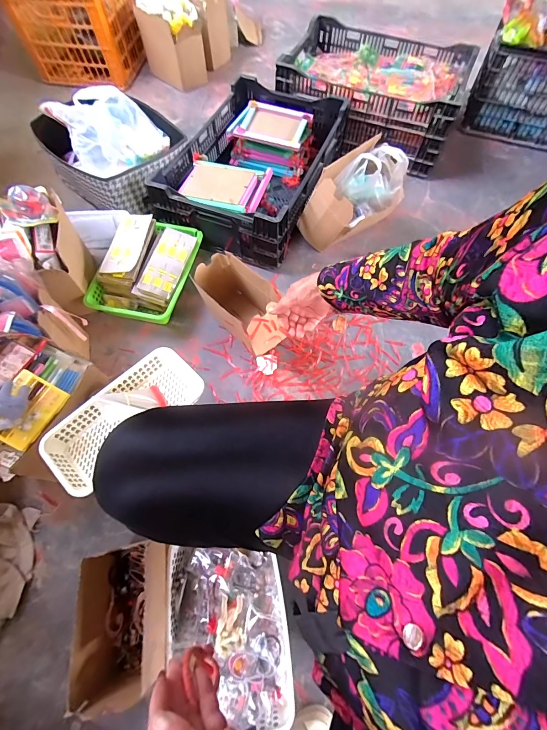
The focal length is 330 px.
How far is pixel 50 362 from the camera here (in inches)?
24.63

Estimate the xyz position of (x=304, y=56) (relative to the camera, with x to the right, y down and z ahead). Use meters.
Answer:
(0.121, -1.192, 1.271)

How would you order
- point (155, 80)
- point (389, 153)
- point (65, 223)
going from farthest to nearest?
1. point (155, 80)
2. point (65, 223)
3. point (389, 153)

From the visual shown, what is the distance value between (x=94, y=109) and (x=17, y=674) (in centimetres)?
140.6

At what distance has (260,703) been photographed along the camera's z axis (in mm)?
531

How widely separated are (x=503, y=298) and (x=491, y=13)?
9.169 feet

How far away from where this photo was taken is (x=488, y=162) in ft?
4.19

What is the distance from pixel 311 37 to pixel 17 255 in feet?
4.73

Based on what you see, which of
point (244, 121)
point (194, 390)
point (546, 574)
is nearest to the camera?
point (546, 574)

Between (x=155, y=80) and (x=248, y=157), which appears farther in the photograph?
(x=155, y=80)

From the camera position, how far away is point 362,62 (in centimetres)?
122.5

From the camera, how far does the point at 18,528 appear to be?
0.68 metres

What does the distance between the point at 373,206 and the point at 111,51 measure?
1.43 metres

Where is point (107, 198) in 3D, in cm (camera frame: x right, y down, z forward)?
(-49.3, -49.7, 97.9)

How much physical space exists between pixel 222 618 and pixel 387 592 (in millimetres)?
507

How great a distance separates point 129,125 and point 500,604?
1361 millimetres

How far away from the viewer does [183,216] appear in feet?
3.19

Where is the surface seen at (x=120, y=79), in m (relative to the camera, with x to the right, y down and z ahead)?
(-0.711, -1.328, 1.531)

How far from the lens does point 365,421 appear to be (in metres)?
0.24

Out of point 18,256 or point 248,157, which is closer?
point 18,256

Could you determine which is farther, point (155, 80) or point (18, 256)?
point (155, 80)

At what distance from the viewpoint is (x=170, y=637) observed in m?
0.55

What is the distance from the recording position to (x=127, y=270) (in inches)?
32.96
